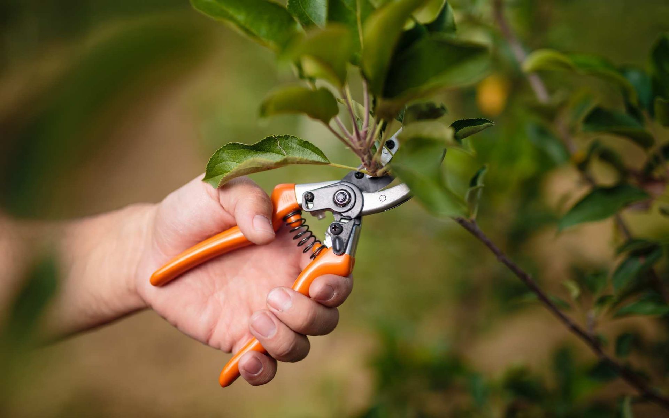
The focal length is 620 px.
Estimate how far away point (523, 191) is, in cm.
61.1
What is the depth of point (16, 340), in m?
0.192
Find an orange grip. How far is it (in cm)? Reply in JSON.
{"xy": [224, 239], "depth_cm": 44.0}
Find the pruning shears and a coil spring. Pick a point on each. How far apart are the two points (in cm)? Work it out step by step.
Pruning shears: pixel (289, 215), depth ≈ 43.8 cm
Coil spring: pixel (303, 233), depth ≈ 43.3 cm
Offset in the image plane ≈ 1.6 cm
Depth offset = 43.8 − 43.3 = 0.5 cm
Distance = √(offset in the image plane² + depth offset²) = √(1.6² + 0.5²) = 1.7 cm
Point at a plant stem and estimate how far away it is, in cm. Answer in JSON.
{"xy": [348, 167], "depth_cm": 37.2}
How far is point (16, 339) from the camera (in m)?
0.192
